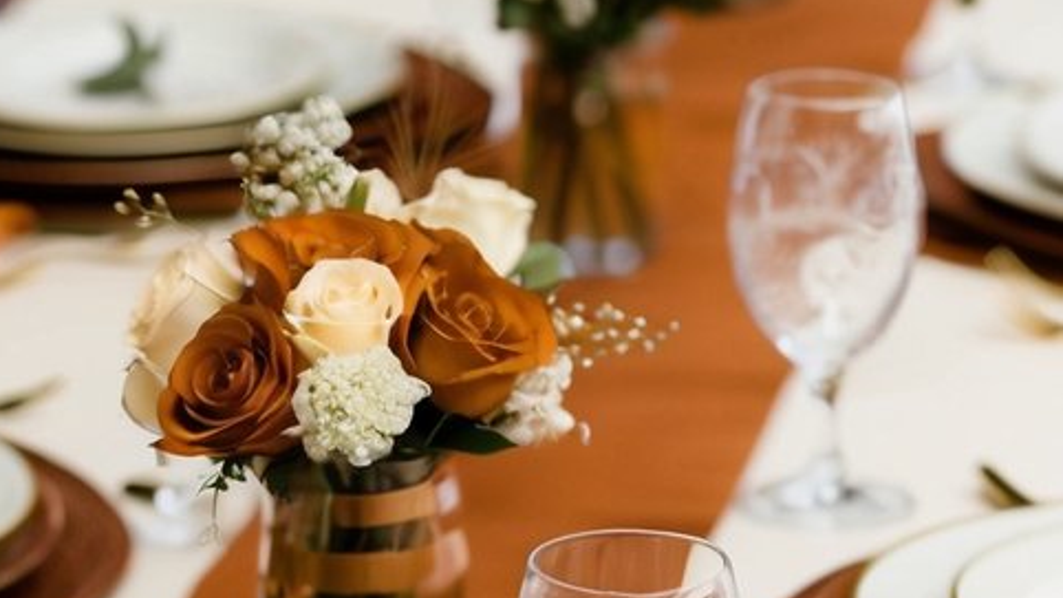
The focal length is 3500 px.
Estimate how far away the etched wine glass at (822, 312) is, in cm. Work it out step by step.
Edge pixels: (825, 71), (825, 525)
True size ≈ 22.1 cm
Apparent size = 525 − 71 = 454 px
Depth = focal length × true size ÷ apparent size = 3500 × 22.1 ÷ 454 = 170.4 cm
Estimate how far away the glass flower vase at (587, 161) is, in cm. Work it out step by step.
Edge pixels: (543, 48), (593, 276)
True size ≈ 14.2 cm
Apparent size = √((593 − 543)² + (276 − 48)²) = 233 px
Depth = focal length × true size ÷ apparent size = 3500 × 14.2 ÷ 233 = 213.3 cm
